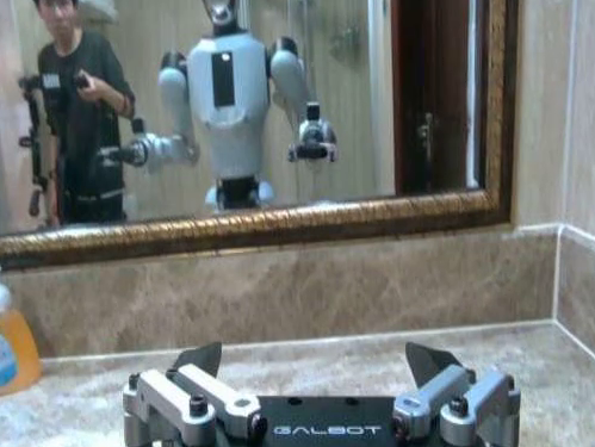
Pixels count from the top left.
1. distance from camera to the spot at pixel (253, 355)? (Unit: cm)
64.7
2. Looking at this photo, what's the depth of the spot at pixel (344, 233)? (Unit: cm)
63.7
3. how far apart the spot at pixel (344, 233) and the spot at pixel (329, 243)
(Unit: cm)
2.8
